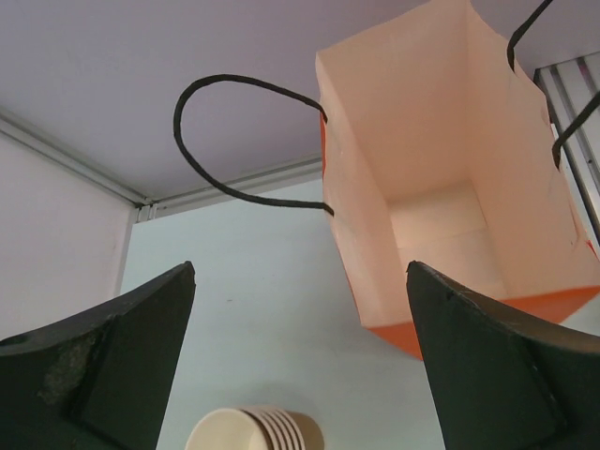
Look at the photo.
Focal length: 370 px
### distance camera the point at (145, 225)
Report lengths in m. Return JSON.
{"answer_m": 0.681}

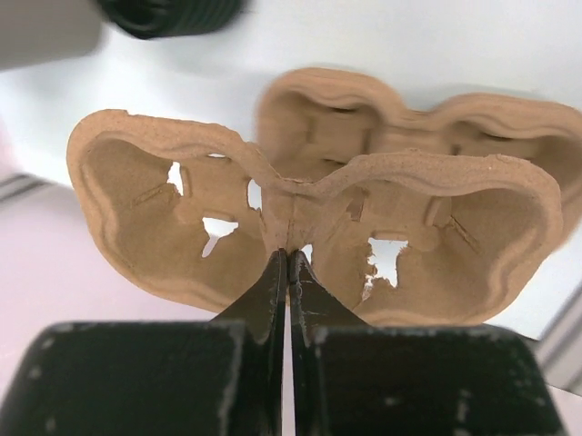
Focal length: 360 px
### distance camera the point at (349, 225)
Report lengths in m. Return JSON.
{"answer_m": 0.185}

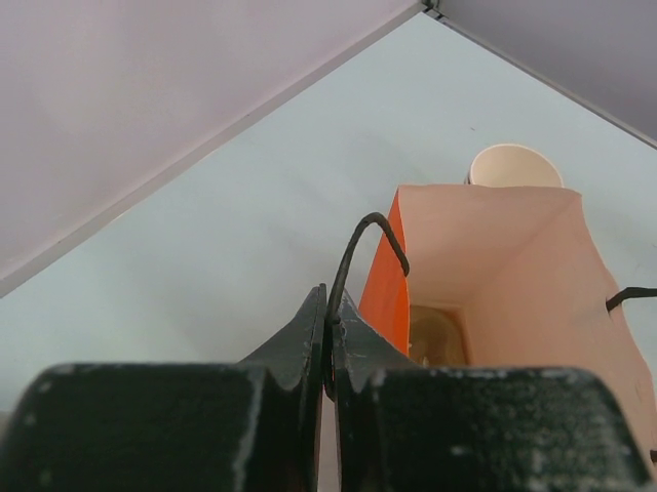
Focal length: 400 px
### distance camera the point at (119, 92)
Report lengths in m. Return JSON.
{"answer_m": 0.441}

